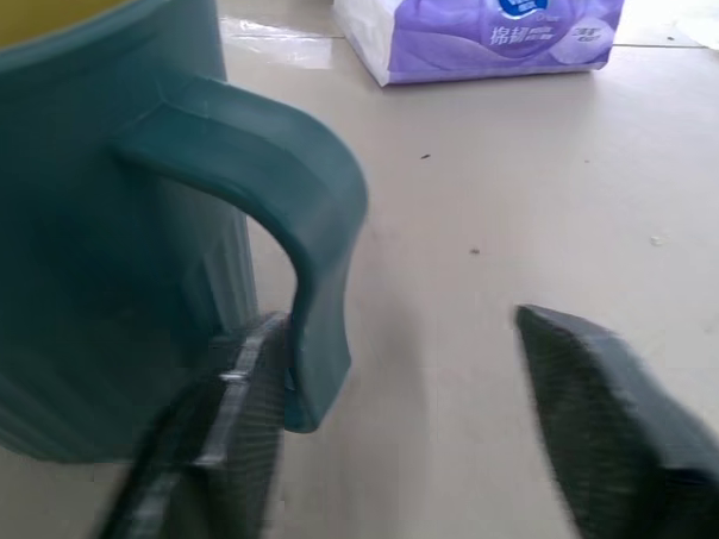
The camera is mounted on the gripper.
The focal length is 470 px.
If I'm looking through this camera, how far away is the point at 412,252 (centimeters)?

Looks like 15.5 centimeters.

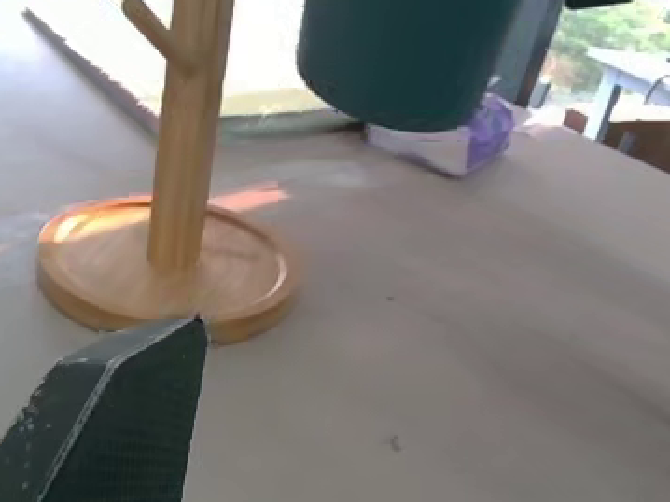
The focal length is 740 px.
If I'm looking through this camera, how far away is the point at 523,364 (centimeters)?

Looks like 36.9 centimeters.

